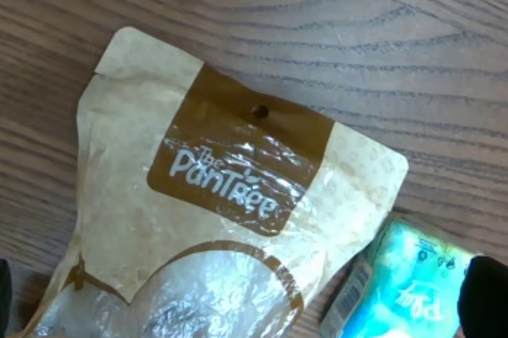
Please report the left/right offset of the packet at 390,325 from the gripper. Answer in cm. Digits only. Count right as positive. +7.6
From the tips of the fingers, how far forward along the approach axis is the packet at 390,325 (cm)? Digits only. 8.5
